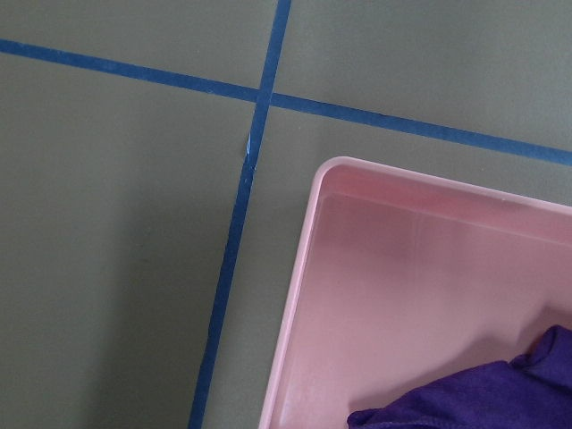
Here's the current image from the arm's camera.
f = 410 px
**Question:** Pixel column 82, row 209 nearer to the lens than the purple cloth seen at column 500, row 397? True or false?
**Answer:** false

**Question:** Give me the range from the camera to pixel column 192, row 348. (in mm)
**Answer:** 310

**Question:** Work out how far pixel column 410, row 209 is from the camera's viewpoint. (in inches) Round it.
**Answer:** 12

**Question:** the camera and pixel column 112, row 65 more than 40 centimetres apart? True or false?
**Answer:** false

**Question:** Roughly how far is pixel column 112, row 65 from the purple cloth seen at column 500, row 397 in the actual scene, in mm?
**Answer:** 362

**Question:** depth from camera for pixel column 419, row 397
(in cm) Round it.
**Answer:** 29

